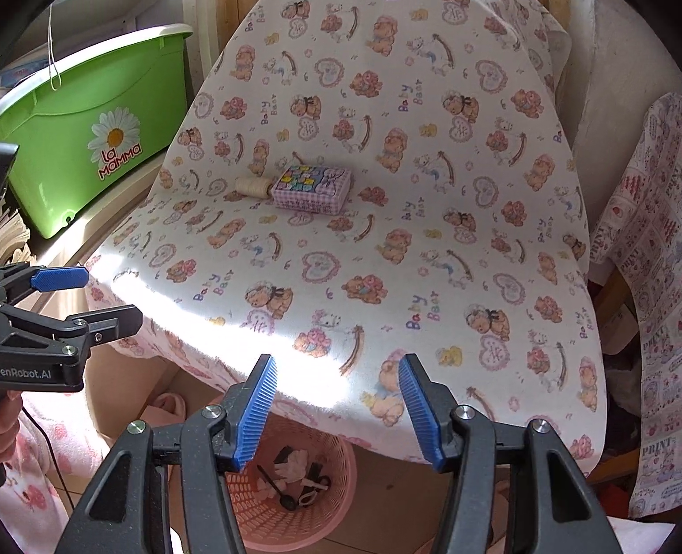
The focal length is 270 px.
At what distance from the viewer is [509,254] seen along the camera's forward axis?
0.24m

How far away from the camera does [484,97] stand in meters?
0.20

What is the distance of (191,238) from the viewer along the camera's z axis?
0.834 feet

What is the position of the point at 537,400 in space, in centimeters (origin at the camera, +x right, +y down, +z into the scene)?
(13.5, 8.2, 13.4)

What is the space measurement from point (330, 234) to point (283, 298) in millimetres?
83

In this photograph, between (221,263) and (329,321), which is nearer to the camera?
(329,321)

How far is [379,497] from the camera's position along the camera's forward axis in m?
0.39

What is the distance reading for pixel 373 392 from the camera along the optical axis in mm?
148

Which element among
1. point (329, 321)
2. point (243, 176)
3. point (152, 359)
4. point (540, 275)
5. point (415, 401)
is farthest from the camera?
point (152, 359)

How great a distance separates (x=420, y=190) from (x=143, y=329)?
31.9 cm

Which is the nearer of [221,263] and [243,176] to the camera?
[221,263]

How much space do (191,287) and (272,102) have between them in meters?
0.23

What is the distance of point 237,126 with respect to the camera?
290 millimetres

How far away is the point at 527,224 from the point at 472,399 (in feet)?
0.75

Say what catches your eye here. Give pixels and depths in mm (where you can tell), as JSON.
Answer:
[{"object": "cream thread spool", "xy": [252, 187]}, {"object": "pink perforated trash basket", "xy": [251, 517]}, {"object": "bear-print tablecloth", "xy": [427, 279], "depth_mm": 212}, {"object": "pink checked box", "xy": [313, 189], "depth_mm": 259}]

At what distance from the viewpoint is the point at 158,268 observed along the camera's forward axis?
0.23 metres

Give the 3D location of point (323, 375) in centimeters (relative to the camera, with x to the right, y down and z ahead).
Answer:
(-1.0, 6.0, 15.7)

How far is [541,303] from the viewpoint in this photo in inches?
7.58
